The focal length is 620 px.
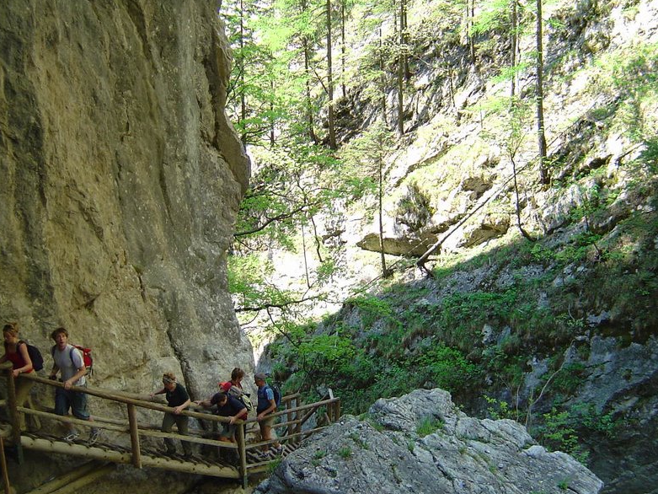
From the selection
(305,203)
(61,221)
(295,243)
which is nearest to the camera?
(61,221)

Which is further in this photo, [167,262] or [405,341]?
[405,341]

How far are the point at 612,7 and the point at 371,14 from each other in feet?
40.7

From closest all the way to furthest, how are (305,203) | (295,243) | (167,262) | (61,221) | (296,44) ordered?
1. (61,221)
2. (167,262)
3. (305,203)
4. (295,243)
5. (296,44)

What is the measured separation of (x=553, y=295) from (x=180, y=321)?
10.6 meters

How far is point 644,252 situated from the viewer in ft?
53.4

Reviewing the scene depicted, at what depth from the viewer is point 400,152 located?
28.2m

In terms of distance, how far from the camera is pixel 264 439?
11433mm

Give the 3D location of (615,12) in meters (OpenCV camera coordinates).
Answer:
(10.45, -8.56, 23.09)

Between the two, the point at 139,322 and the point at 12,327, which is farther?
the point at 139,322

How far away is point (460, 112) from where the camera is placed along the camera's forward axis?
27.3 meters

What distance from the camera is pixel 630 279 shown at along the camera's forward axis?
52.4 feet

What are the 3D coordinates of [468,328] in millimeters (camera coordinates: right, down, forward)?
(4104, 2410, 18296)

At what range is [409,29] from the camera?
31.0 metres

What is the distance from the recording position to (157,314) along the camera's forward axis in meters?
11.4

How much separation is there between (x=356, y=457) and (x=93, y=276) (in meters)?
5.84

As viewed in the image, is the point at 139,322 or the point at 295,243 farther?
the point at 295,243

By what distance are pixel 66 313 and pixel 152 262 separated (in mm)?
2180

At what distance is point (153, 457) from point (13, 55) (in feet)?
21.0

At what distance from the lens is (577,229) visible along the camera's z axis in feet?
61.5

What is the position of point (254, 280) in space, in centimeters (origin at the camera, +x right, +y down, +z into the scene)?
(-207, 92, 1696)

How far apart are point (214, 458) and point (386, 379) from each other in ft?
28.5

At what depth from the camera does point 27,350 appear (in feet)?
27.2
